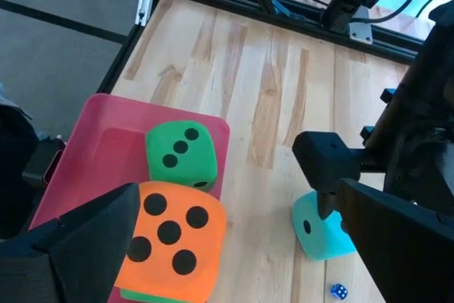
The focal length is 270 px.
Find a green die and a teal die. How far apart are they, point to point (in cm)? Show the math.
Green die: pixel (180, 147), depth ~ 31.6 cm
Teal die: pixel (325, 242), depth ~ 30.9 cm
Offset in the image plane ~ 19.8 cm
Depth offset = 31.6 - 30.9 = 0.7 cm
Straight-line distance = sqrt(offset in the image plane**2 + depth offset**2) = sqrt(19.8**2 + 0.7**2) = 19.8 cm
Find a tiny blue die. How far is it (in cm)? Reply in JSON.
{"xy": [339, 289], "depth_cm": 34.7}
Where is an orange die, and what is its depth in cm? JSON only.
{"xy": [168, 270], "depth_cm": 18.6}
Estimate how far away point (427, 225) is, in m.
0.068
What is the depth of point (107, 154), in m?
0.378
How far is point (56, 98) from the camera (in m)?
1.319
